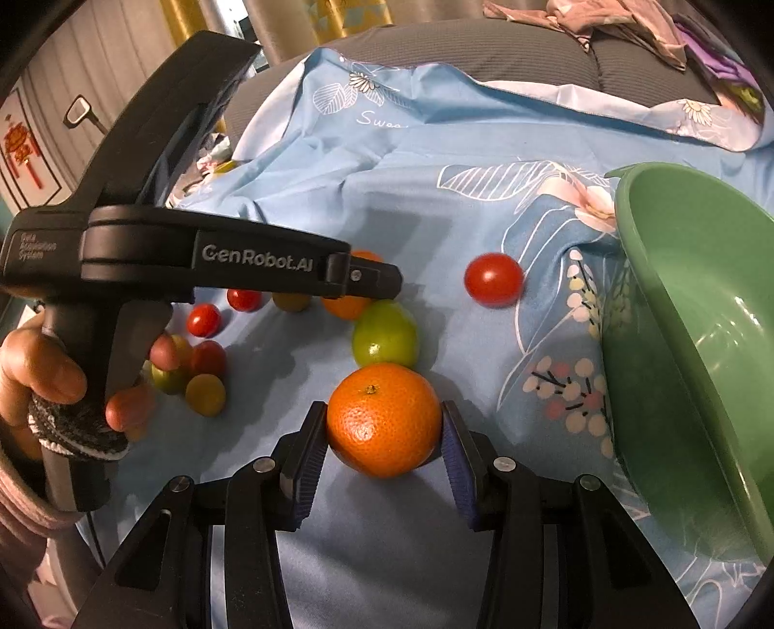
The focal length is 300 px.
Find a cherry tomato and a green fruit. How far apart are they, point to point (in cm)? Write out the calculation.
Cherry tomato: at (493, 280), depth ≈ 14.1 cm
Green fruit: at (384, 334), depth ≈ 13.8 cm
Offset in the image plane ≈ 6.1 cm
Depth offset = 14.1 − 13.8 = 0.3 cm
Distance = √(offset in the image plane² + depth offset²) = √(6.1² + 0.3²) = 6.1 cm
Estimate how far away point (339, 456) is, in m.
0.104
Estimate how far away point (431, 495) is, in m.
0.106
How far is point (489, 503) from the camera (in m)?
0.064
